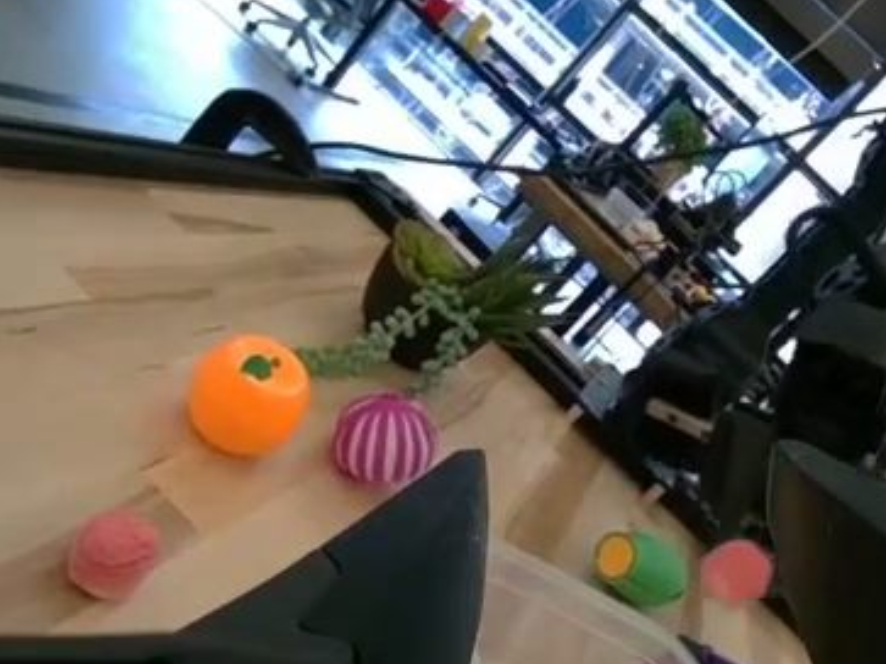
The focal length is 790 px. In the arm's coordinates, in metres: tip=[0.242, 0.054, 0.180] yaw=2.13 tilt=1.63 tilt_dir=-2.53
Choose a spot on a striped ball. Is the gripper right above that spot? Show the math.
Striped ball: at (384, 440)
Going straight down, the gripper lands: below the image
Error right in the image ≈ 0.004 m
Error up in the image ≈ 0.280 m
Image right, in the arm's axes = (cos(yaw), sin(yaw)) = (cos(2.13), sin(2.13)) = (-0.531, 0.848)
Image up, in the arm's axes = (-sin(yaw), cos(yaw)) = (-0.848, -0.531)
Move = error right × image right + error up × image up = 0.004 × (-0.531, 0.848) + 0.280 × (-0.848, -0.531) = (-0.240, -0.145) m
Goal = tip + move = (0.242, 0.054) + (-0.240, -0.145) = (0.002, -0.091) m
Distance to move = √((-0.240)² + (-0.145)²) = 0.280 m
Lined up (within 0.02 m)? 0.280 ≥ 0.02, so no
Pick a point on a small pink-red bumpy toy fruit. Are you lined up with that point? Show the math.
Small pink-red bumpy toy fruit: at (113, 555)
Going straight down, the gripper lands: below the image
Error right in the image ≈ -0.053 m
Error up in the image ≈ 0.132 m
Image right, in the arm's axes = (cos(yaw), sin(yaw)) = (cos(2.13), sin(2.13)) = (-0.531, 0.848)
Image up, in the arm's axes = (-sin(yaw), cos(yaw)) = (-0.848, -0.531)
Move = error right × image right + error up × image up = -0.053 × (-0.531, 0.848) + 0.132 × (-0.848, -0.531) = (-0.084, -0.115) m
Goal = tip + move = (0.242, 0.054) + (-0.084, -0.115) = (0.158, -0.061) m
Distance to move = √((-0.084)² + (-0.115)²) = 0.142 m
Lined up (within 0.02 m)? 0.142 ≥ 0.02, so no
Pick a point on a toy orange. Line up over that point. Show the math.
Toy orange: at (247, 399)
Going straight down, the gripper lands: below the image
Error right in the image ≈ -0.059 m
Error up in the image ≈ 0.227 m
Image right, in the arm's axes = (cos(yaw), sin(yaw)) = (cos(2.13), sin(2.13)) = (-0.531, 0.848)
Image up, in the arm's axes = (-sin(yaw), cos(yaw)) = (-0.848, -0.531)
Move = error right × image right + error up × image up = -0.059 × (-0.531, 0.848) + 0.227 × (-0.848, -0.531) = (-0.161, -0.171) m
Goal = tip + move = (0.242, 0.054) + (-0.161, -0.171) = (0.081, -0.117) m
Distance to move = √((-0.161)² + (-0.171)²) = 0.235 m
Already lined up (within 0.02 m)? 0.235 ≥ 0.02, so no
